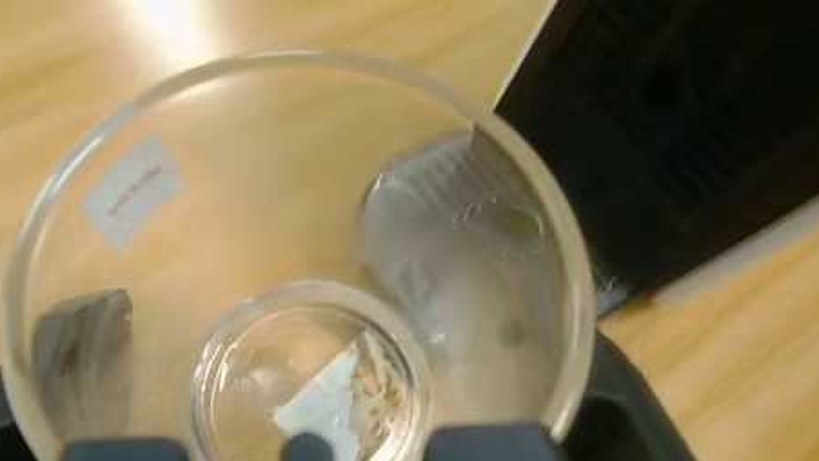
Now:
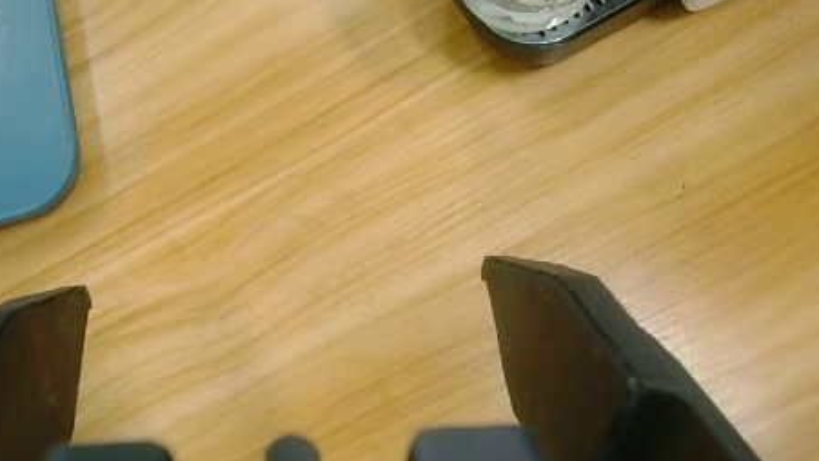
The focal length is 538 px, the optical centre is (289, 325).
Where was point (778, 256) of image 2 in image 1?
out of view
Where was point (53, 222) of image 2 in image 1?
out of view
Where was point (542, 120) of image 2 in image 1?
hidden
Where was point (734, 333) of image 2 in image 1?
out of view
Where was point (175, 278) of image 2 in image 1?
out of view
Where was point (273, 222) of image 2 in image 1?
out of view
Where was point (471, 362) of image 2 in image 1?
out of view
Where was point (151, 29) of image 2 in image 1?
out of view
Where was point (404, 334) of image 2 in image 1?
out of view
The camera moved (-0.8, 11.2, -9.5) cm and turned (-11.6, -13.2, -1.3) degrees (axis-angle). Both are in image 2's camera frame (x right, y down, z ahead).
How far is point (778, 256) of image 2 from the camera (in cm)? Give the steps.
In image 1: out of view, so can't triangulate
Depth by eye ≈ 24.7 cm
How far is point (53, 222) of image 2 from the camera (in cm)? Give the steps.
In image 1: out of view, so can't triangulate
Depth by eye ≈ 29.9 cm
